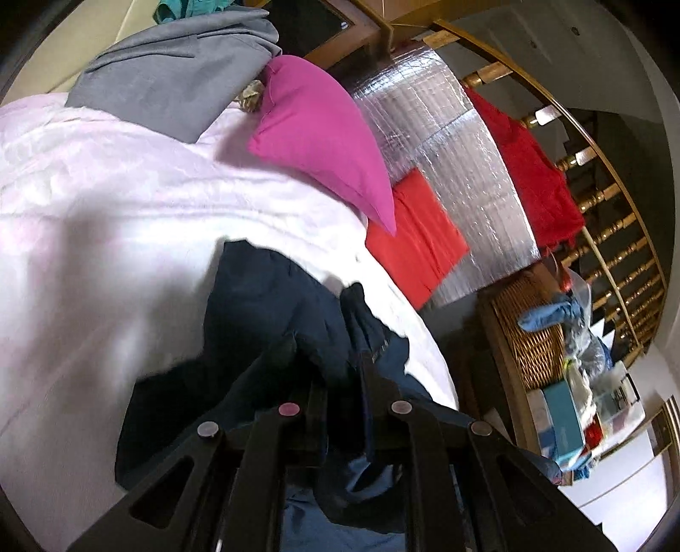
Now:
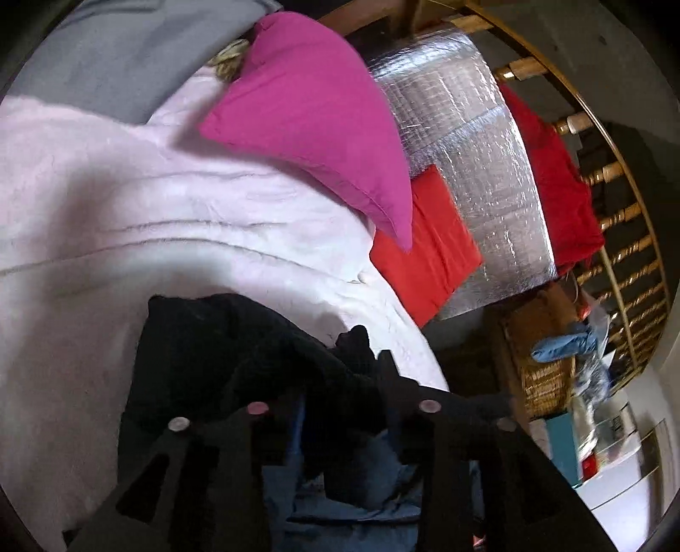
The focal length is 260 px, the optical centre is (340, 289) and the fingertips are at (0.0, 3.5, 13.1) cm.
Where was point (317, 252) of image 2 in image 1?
[321, 235]
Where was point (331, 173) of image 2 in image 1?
[330, 176]
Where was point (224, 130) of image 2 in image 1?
[260, 146]
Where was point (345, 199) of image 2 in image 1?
[341, 196]
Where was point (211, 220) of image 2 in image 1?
[251, 208]
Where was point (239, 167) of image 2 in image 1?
[265, 175]
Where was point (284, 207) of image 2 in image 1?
[296, 203]
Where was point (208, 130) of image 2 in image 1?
[249, 146]
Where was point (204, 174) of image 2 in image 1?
[242, 179]
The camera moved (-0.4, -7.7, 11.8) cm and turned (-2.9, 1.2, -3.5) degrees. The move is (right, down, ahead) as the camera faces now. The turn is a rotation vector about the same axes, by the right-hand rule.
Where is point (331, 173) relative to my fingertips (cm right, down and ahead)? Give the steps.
In image 1: (330, 176)
Lens distortion: too large to triangulate
Estimated depth ≈ 27.7 cm
Right of the camera ≈ -1.1 cm
Down from the camera ≈ -13.2 cm
Offset = (right, down, depth) − fingertips = (-1.1, -13.2, 27.7) − (0.0, 3.5, 13.1) = (-1.1, -16.7, 14.6) cm
Between the fingers? no
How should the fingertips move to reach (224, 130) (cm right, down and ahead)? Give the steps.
In image 1: (260, 146)
Lens distortion: too large to triangulate
Estimated depth ≈ 16.9 cm
Right of the camera ≈ -9.6 cm
Down from the camera ≈ -13.1 cm
Offset = (right, down, depth) − fingertips = (-9.6, -13.1, 16.9) − (0.0, 3.5, 13.1) = (-9.6, -16.6, 3.8) cm
Between the fingers? no
